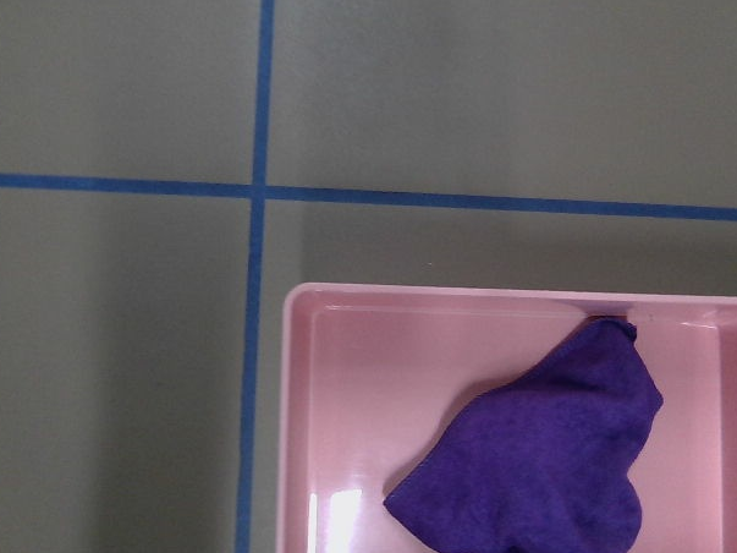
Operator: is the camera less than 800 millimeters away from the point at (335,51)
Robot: Yes.
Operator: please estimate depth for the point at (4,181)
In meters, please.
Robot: Depth: 0.404 meters.
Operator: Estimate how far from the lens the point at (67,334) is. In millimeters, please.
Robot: Its depth is about 397 millimeters.
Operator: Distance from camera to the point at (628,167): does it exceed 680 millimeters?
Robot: No.
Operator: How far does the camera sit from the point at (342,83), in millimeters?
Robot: It's roughly 421 millimeters from the lens.
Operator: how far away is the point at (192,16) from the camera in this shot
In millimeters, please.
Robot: It's roughly 419 millimeters from the lens.
